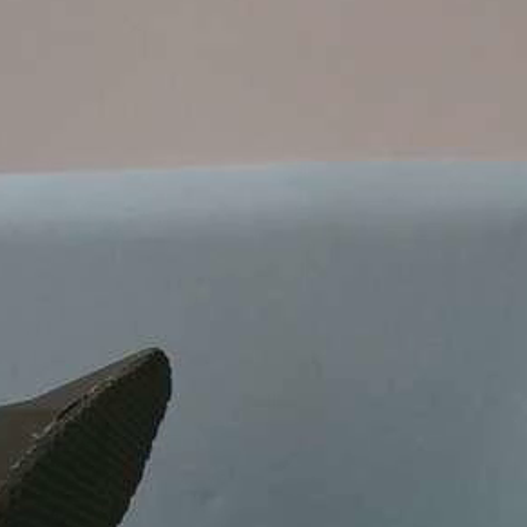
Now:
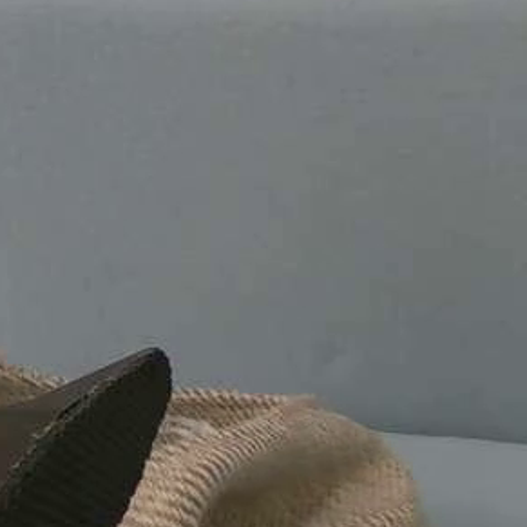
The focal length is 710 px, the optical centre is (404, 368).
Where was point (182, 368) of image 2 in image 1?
hidden
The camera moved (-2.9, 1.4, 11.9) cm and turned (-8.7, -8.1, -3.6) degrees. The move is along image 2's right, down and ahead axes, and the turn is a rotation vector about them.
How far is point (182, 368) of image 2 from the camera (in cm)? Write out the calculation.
Match in image 1: hidden, so can't triangulate
Estimated depth: about 53.5 cm
